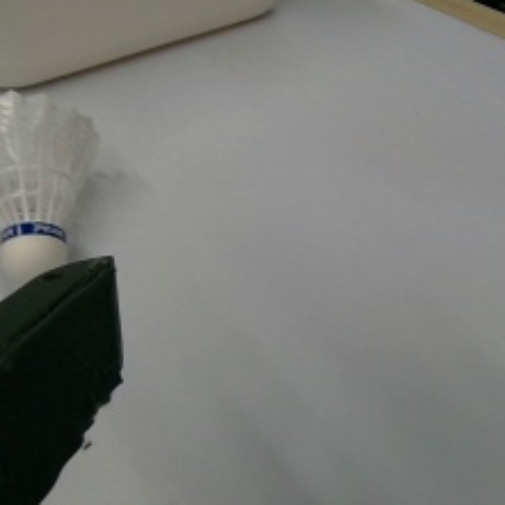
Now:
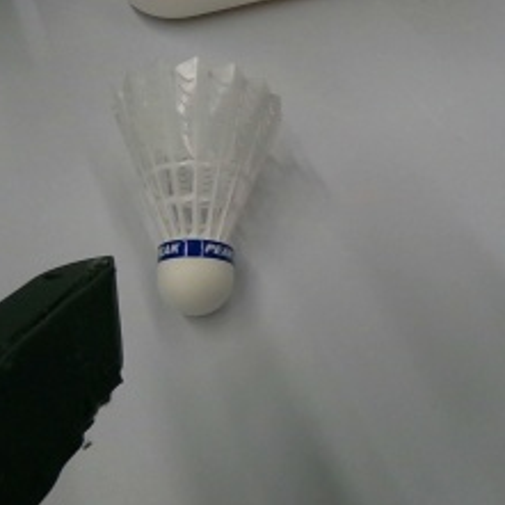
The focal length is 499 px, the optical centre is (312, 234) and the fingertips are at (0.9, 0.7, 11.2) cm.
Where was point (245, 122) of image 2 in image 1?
[60, 135]
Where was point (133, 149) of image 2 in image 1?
out of view
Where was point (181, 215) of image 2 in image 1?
[13, 207]
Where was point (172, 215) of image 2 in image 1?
[6, 209]
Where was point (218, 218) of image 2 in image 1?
[46, 206]
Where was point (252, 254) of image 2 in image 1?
[88, 241]
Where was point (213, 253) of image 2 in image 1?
[43, 231]
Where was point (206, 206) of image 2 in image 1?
[34, 198]
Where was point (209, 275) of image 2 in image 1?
[40, 247]
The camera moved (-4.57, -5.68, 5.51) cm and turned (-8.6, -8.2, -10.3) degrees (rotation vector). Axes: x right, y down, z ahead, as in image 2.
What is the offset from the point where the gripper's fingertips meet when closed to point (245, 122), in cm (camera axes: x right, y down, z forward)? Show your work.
In image 1: (60, 135)
Lens distortion: small
Without the rotation = (60, 135) rotated by (8.6, 8.2, 10.3) degrees = (162, 25)
Shift in y = 25 − 122 = -97 px
Pixels from centre = 25 − 234 = -209 px
Depth = (focal length × move down − pixels from centre × move ahead) ÷ shift = (499 × (-5.68) − (-209) × 5.51) ÷ (-97) = (-2834.32 − (-1151.59)) ÷ (-97) = -1682.73 ÷ (-97) = 17.3 cm
Right of the camera = (x − centre x) × depth ÷ focal length = (245 − 312) × 17.3 ÷ 499 = -2.3 cm
Down from the camera = (y − centre y) × depth ÷ focal length = (122 − 234) × 17.3 ÷ 499 = -3.9 cm
Offset = (right, down, depth) − fingertips = (-2.3, -3.9, 17.3) − (0.9, 0.7, 11.2) = (-3.2, -4.6, 6.1) cm
Is that point where the fingertips would close? no
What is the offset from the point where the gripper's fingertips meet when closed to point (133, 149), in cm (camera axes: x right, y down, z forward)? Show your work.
In image 1: out of view, so can't triangulate
Depth ≈ 16.9 cm
Right of the camera = (x − centre x) × depth ÷ focal length = (133 − 312) × 16.9 ÷ 499 = -6.1 cm
Down from the camera = (y − centre y) × depth ÷ focal length = (149 − 234) × 16.9 ÷ 499 = -2.9 cm
Offset = (right, down, depth) − fingertips = (-6.1, -2.9, 16.9) − (0.9, 0.7, 11.2) = (-7.0, -3.6, 5.7) cm
Is that point where the fingertips would close? no
